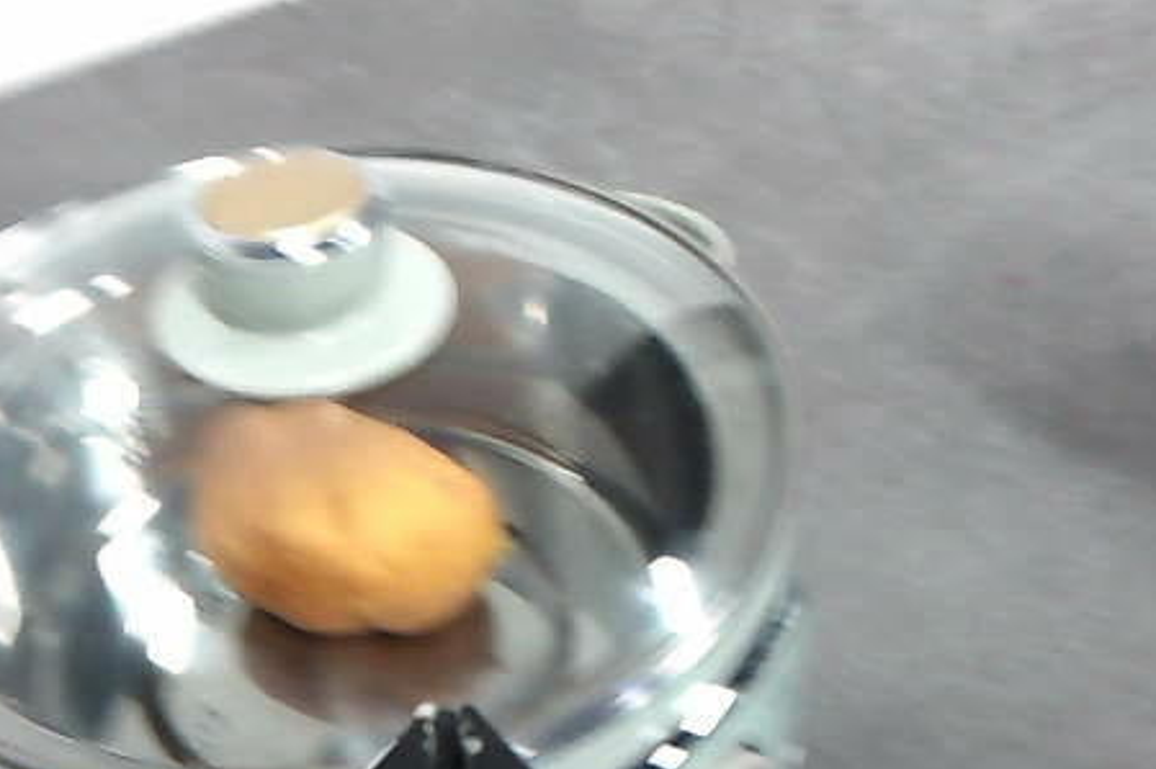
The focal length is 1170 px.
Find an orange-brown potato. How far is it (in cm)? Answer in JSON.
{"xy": [341, 523], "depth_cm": 32.9}
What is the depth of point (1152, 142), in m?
0.616
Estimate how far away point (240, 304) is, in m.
0.260
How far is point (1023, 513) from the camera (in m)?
0.438
